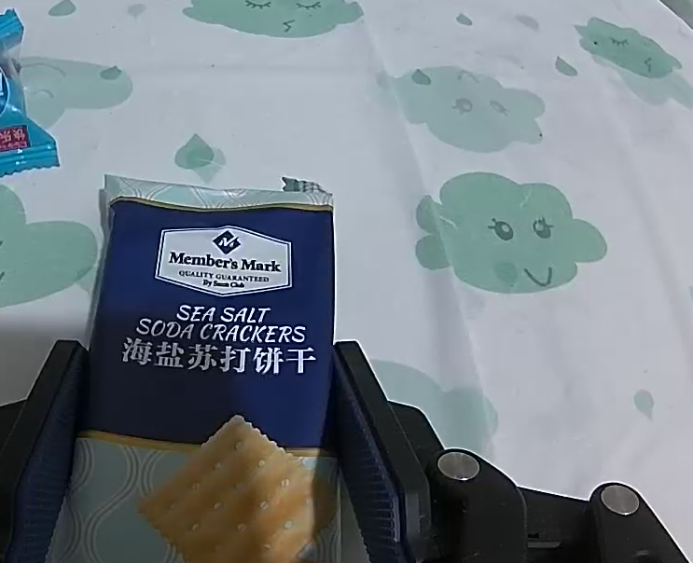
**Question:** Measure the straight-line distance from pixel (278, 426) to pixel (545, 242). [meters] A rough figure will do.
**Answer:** Straight line: 0.10 meters.

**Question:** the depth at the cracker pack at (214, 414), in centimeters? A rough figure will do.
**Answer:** The depth is 11 centimeters.

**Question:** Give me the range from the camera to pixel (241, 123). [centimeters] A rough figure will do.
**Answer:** I'd estimate 17 centimeters.

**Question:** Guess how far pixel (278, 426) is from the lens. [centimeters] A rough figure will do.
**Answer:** Roughly 11 centimeters from the viewpoint.

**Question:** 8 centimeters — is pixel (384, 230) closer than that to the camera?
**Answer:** no

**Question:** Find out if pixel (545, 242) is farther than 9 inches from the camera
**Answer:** no

